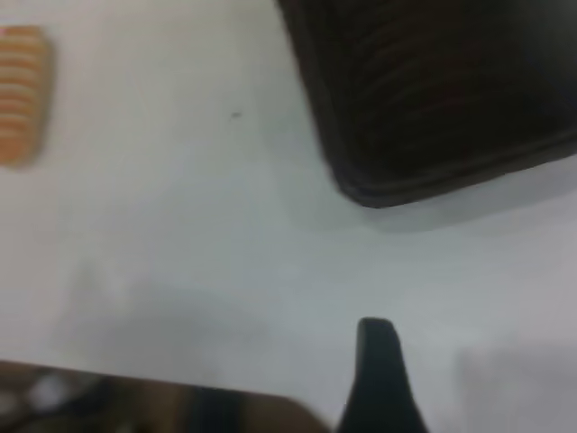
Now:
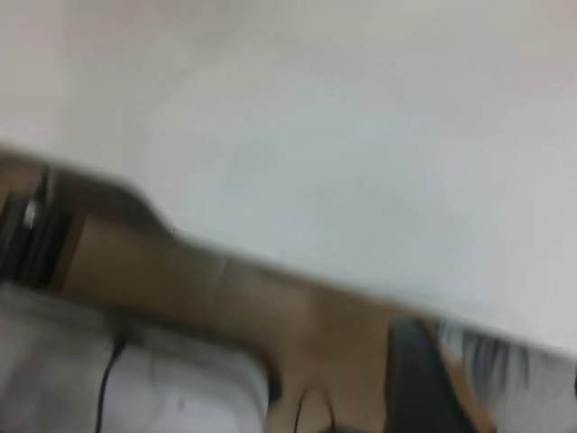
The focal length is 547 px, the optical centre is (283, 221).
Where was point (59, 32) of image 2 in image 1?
[199, 270]
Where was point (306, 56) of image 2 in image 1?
[411, 242]
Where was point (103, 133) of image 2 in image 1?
[248, 349]
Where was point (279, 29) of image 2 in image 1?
[381, 224]
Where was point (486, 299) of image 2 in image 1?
out of view
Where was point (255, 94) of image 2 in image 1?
[372, 286]
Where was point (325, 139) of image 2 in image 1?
[450, 316]
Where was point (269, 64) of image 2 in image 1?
[379, 257]
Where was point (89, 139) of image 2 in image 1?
[238, 357]
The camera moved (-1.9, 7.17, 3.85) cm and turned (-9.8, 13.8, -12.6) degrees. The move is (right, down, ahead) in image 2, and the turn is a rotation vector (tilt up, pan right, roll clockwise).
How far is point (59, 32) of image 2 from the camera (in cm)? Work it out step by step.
In image 1: (199, 270)
Lens distortion: small
Corrected for the turn = (199, 270) rotated by (9.8, -13.8, 12.6) degrees = (58, 140)
Shift in y = 140 - 32 = 108 px
Pixels from centre = 140 - 221 = -81 px
Depth = (focal length * move down - pixels from centre * move ahead) / shift = (547 * 7.17 - (-81) * 3.85) / 108 = (3921.99 - (-311.85)) / 108 = 4233.84 / 108 = 39.2 cm
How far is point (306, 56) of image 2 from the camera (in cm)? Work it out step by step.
In image 1: (411, 242)
Lens distortion: small
Corrected for the turn = (411, 242) rotated by (9.8, -13.8, 12.6) degrees = (281, 162)
Shift in y = 162 - 56 = 106 px
Pixels from centre = 162 - 221 = -59 px
Depth = (focal length * move down - pixels from centre * move ahead) / shift = (547 * 7.17 - (-59) * 3.85) / 106 = (3921.99 - (-227.15)) / 106 = 4149.14 / 106 = 39.1 cm
